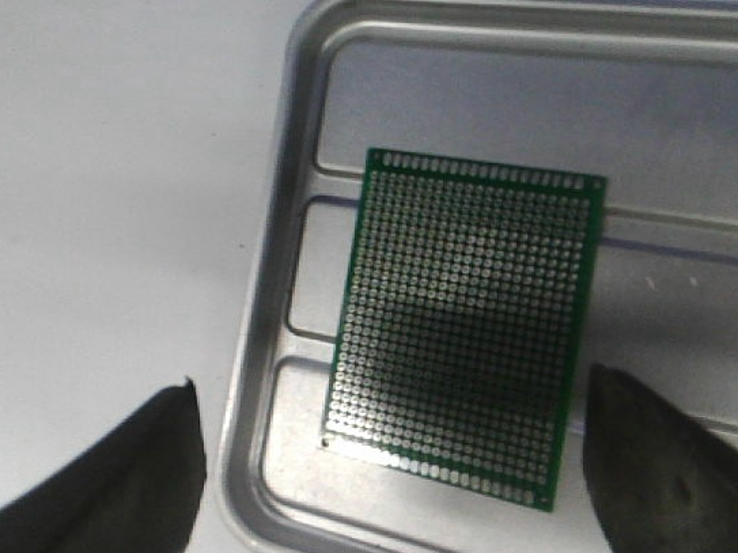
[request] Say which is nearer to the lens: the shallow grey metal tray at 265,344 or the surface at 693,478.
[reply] The closer one is the surface at 693,478.
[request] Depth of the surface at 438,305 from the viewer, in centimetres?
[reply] Depth: 17.1 centimetres.
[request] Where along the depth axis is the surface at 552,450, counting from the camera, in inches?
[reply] The depth is 6.3 inches.
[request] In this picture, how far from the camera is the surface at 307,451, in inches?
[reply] I'd estimate 7.1 inches.
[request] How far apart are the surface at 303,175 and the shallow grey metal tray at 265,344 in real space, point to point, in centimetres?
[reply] Approximately 4.7 centimetres.
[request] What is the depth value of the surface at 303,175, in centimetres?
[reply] Depth: 18.2 centimetres.
